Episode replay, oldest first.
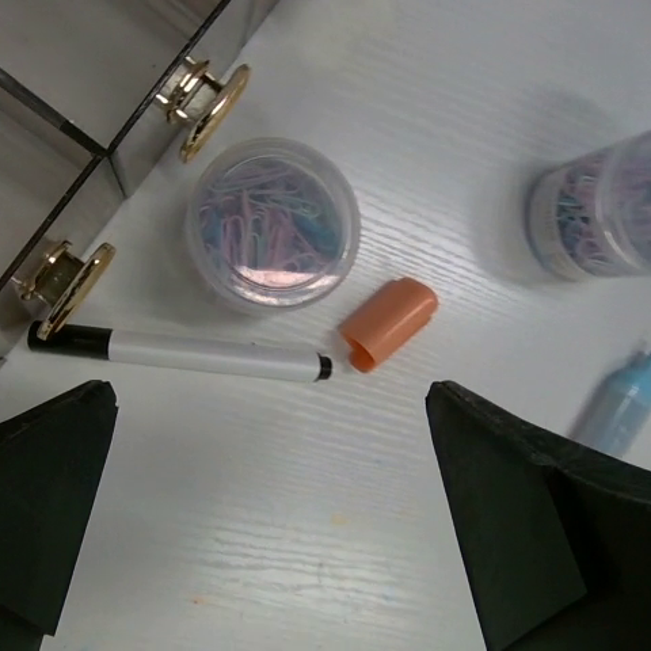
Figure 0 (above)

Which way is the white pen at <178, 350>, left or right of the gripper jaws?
left
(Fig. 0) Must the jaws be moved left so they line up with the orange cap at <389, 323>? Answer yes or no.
no
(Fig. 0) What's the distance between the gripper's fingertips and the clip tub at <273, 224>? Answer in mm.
65
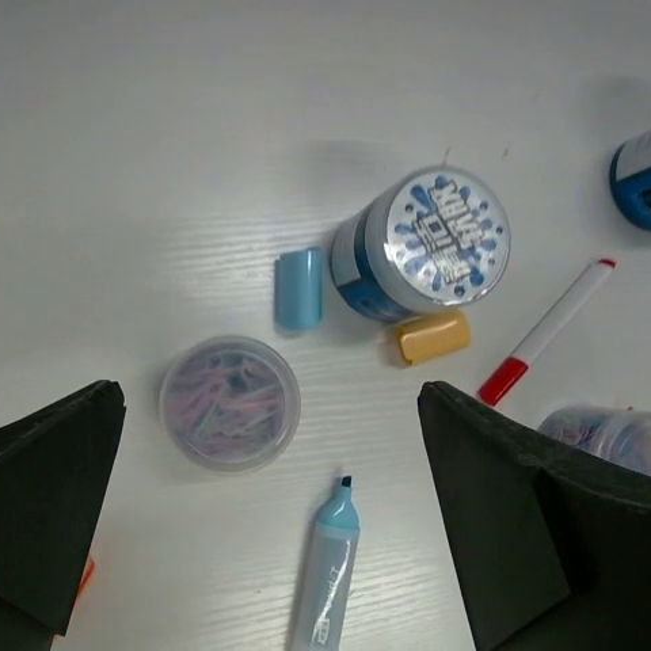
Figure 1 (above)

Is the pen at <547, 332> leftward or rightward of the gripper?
right
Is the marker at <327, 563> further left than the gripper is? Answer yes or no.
no
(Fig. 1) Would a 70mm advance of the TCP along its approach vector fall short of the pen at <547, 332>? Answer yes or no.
yes
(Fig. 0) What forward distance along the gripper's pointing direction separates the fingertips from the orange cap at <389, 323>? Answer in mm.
61
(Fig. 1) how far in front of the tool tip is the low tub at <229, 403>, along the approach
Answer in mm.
34
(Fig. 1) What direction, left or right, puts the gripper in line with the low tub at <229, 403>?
left
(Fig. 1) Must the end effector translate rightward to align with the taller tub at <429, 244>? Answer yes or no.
yes
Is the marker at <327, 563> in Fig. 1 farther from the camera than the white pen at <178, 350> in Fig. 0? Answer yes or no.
yes
